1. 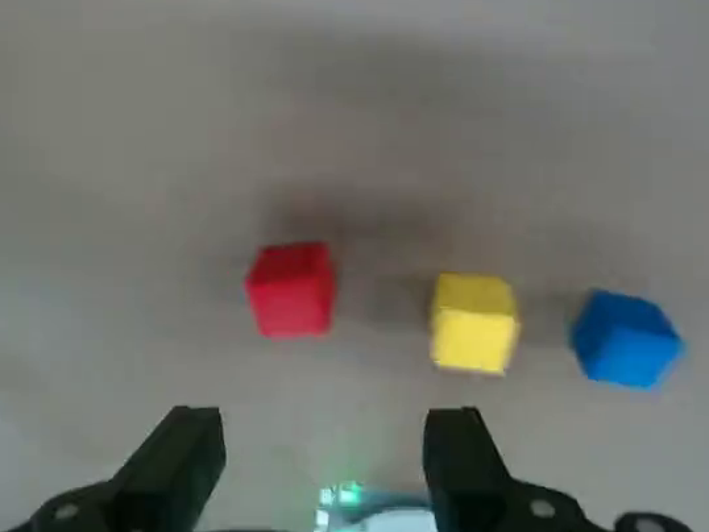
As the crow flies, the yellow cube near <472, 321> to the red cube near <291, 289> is 122 mm.
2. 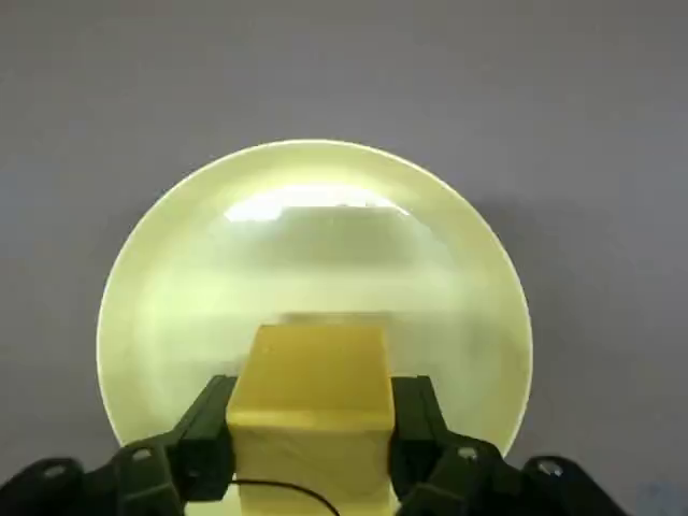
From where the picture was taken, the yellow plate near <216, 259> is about 187 mm away.
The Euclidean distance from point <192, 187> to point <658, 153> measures 204 mm.
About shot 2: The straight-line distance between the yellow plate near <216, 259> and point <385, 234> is 77 mm.
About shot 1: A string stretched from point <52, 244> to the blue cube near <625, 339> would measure 427 mm.
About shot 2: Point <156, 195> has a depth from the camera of 189 mm.
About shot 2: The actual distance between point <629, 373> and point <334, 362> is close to 151 mm.
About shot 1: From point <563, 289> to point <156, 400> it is 378 mm.
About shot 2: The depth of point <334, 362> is 134 mm.
